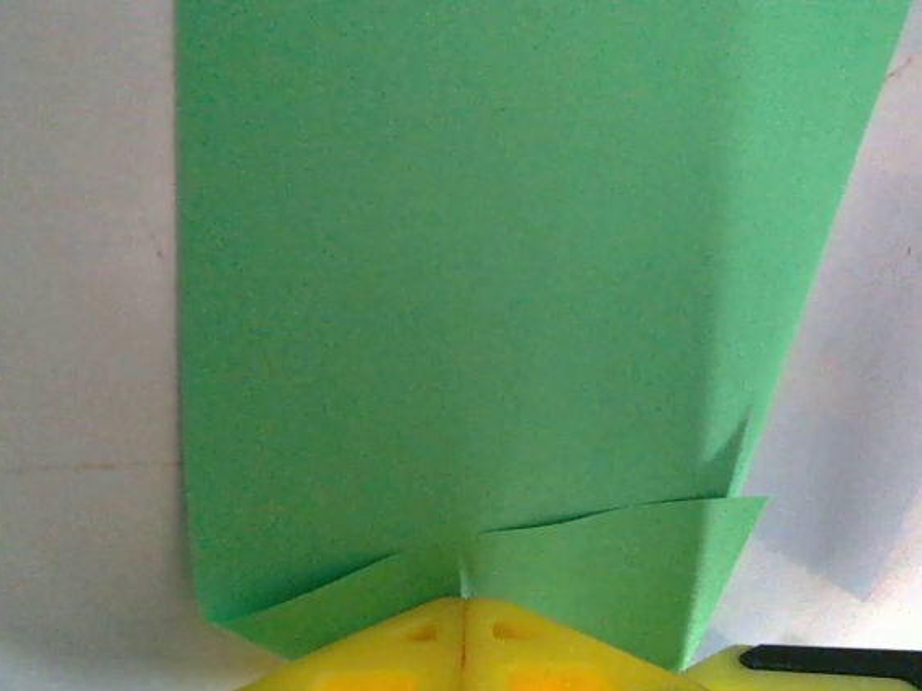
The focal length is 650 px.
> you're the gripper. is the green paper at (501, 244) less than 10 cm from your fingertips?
Yep
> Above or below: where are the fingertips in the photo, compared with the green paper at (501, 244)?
Below
